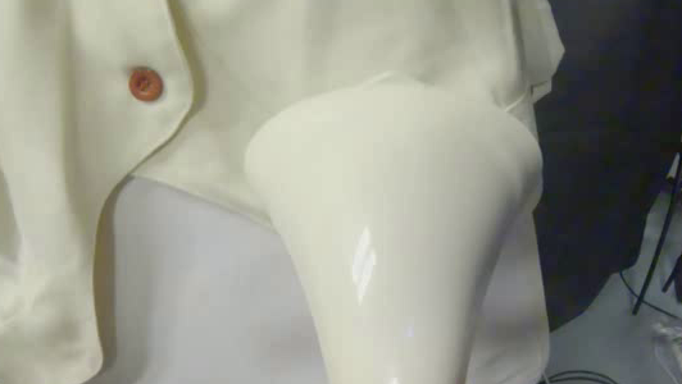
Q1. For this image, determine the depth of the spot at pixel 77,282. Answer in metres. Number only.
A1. 0.172

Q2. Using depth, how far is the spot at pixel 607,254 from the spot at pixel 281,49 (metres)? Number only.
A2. 0.848

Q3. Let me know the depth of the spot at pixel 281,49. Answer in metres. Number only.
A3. 0.146

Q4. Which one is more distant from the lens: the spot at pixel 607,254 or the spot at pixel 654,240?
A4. spot at pixel 654,240

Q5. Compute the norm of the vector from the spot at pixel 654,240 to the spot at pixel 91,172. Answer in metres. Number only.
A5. 1.157

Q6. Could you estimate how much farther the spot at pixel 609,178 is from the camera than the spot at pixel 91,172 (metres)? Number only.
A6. 0.455

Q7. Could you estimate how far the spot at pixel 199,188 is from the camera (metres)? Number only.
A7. 0.168

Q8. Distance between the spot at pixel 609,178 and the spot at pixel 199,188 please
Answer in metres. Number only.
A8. 0.679

